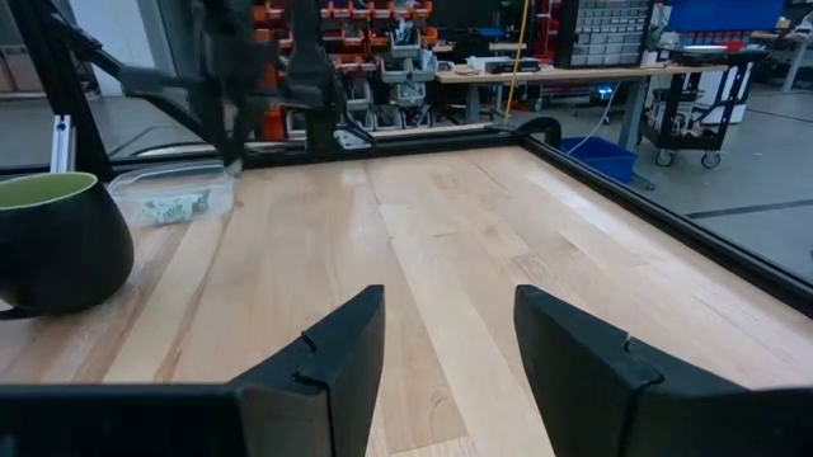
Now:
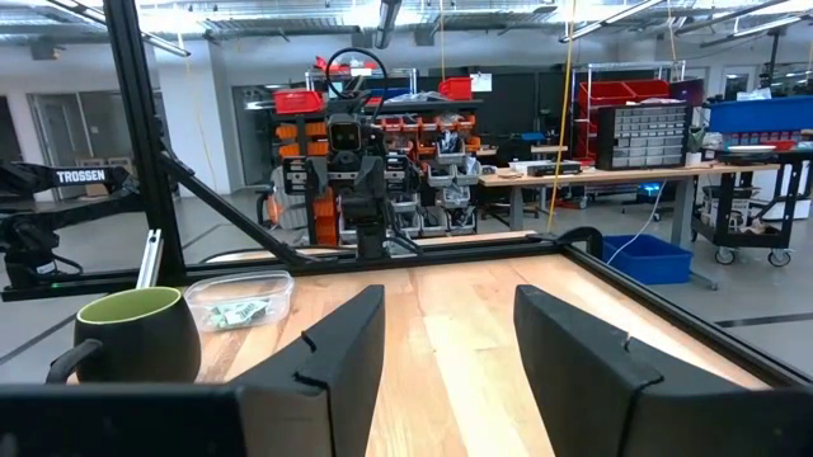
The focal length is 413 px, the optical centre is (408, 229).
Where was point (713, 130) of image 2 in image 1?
[670, 29]
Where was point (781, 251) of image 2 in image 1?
[714, 154]
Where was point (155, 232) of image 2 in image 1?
[63, 119]
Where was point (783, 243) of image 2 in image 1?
[716, 145]
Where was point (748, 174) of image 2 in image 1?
[697, 76]
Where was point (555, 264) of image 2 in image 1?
[515, 156]
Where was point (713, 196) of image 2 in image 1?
[661, 98]
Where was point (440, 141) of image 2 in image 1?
[393, 31]
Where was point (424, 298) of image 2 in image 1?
[380, 188]
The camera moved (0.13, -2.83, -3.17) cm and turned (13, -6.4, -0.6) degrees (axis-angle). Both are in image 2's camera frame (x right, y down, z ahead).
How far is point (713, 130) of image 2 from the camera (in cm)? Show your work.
Same point in image 1: (670, 29)
Lens distortion: small
Without the rotation = (670, 29) rotated by (-13, 6.4, 0.6) degrees = (716, 127)
Disparity in x = 716 - 713 = 3 px, too small to triangulate
Depth ≈ 264.3 cm
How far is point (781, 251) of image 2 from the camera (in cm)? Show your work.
Same point in image 1: (714, 154)
Lens distortion: small
Without the rotation = (714, 154) rotated by (-13, 6.4, 0.6) degrees = (787, 250)
Disparity in x = 787 - 781 = 6 px, too small to triangulate
Depth ≈ 284.1 cm
